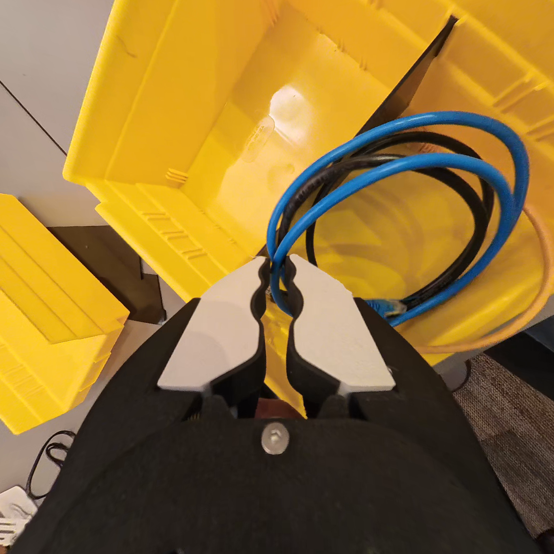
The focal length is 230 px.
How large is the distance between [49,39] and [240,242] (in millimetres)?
325

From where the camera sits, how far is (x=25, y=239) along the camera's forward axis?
0.310 m

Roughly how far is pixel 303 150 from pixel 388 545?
0.232 metres

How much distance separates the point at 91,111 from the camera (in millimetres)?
151

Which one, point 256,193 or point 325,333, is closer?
point 325,333

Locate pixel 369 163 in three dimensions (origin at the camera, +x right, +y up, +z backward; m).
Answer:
(0.046, 0.056, -0.115)

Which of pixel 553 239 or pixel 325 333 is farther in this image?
pixel 553 239

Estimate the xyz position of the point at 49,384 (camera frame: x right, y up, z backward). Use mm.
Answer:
(-358, -170, -366)

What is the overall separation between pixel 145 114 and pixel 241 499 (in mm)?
230

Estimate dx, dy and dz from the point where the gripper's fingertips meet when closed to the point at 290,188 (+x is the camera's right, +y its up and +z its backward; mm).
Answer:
(7, 37, 18)

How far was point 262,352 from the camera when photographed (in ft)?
0.240

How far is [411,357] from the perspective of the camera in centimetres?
7.0

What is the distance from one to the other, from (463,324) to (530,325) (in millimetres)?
84

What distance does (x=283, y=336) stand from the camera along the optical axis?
7.74 inches

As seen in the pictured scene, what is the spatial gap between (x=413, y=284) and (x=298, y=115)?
0.592ft

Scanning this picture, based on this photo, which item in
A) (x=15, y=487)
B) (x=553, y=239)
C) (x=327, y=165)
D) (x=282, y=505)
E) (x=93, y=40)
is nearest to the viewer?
(x=282, y=505)

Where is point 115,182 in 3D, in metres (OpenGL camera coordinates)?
(-0.136, 0.080, -0.196)

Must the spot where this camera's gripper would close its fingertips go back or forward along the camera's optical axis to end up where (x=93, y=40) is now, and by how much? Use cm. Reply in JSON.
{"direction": "forward", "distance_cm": 10.8}

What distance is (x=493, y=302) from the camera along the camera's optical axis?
0.499 ft

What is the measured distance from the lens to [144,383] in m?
0.063

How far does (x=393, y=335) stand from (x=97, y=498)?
0.082m

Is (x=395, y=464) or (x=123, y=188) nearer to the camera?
(x=395, y=464)

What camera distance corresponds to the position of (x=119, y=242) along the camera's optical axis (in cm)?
31.5

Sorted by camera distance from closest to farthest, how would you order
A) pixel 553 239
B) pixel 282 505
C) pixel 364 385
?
pixel 282 505 → pixel 364 385 → pixel 553 239

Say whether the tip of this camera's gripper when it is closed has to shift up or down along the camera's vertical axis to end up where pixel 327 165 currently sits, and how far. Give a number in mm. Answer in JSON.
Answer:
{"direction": "up", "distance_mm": 47}

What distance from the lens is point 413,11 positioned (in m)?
0.119

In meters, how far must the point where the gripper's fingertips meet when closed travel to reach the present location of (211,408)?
0.097
